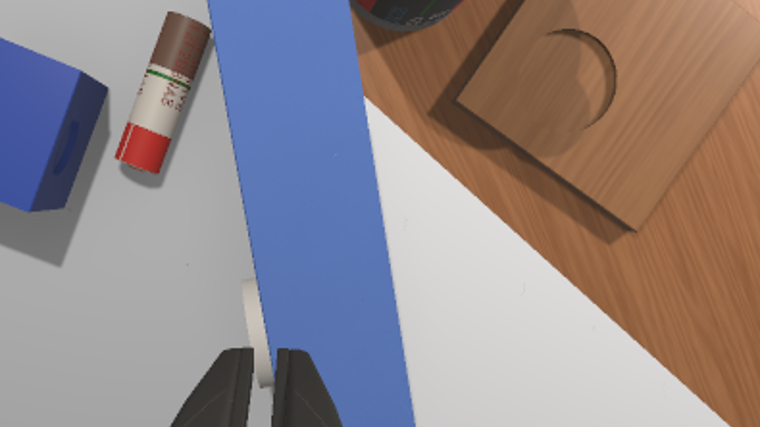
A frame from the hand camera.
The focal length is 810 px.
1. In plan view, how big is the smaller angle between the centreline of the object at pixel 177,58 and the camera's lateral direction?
68°
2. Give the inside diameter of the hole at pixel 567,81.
5 cm
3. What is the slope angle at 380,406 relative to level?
0°
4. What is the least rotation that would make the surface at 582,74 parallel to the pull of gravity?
90°
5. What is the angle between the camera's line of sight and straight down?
8°
